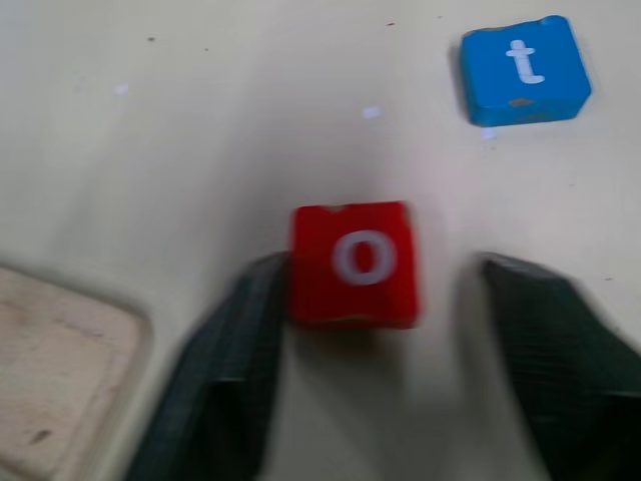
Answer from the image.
Input: What is the direct line distance between the surface at column 382, row 48 and the surface at column 342, row 301 in cm?
Output: 9.0 centimetres
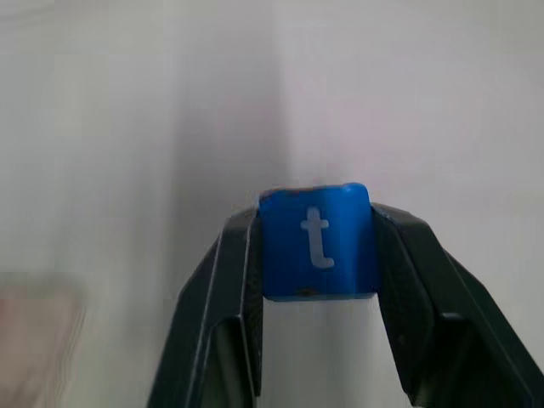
Input: What is the direct line distance between the surface at column 291, row 299 and the surface at column 398, row 331 in cm?
Output: 2.8 centimetres
